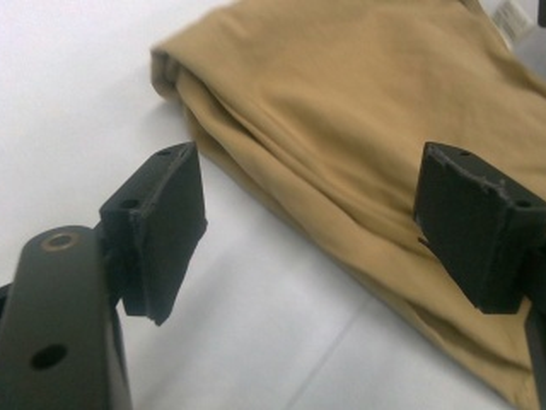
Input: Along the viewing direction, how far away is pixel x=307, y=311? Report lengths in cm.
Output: 14.5
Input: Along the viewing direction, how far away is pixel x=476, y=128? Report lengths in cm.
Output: 17.5
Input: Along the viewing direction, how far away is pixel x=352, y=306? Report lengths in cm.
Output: 14.9
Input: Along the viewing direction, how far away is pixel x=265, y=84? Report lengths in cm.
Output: 16.4
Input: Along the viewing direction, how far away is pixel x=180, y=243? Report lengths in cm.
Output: 9.2
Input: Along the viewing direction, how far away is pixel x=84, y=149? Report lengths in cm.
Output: 16.1
